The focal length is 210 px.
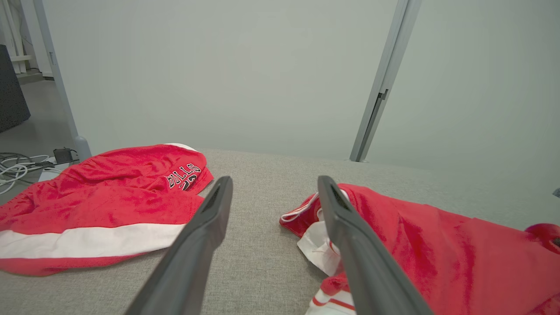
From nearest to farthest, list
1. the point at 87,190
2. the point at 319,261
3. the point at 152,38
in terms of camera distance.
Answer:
the point at 319,261 < the point at 87,190 < the point at 152,38

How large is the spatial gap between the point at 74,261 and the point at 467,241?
1.413 feet

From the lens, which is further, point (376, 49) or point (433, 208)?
point (376, 49)

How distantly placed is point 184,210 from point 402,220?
0.26 metres

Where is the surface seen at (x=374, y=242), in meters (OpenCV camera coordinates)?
(0.031, 0.024, 0.069)

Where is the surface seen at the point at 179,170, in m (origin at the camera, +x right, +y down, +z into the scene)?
(-0.158, 0.004, 0.336)

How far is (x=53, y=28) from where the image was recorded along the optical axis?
54.4 centimetres

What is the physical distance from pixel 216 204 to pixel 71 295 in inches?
8.40

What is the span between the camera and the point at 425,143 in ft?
2.60

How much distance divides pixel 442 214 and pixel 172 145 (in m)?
0.46

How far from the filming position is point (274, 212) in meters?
0.30

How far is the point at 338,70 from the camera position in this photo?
0.65 metres

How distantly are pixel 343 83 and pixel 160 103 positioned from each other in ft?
1.90

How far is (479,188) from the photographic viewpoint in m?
0.45

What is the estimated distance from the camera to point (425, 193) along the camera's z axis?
393 mm

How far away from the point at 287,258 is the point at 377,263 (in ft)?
0.62

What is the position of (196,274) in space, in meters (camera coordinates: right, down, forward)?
(-0.025, 0.033, 0.065)

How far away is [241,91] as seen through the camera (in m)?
0.67

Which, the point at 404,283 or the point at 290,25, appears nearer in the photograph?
the point at 404,283

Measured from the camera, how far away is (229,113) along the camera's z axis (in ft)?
2.29

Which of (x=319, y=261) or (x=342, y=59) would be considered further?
(x=342, y=59)

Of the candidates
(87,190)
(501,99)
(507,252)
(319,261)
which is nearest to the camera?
(319,261)

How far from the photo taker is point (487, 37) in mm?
618
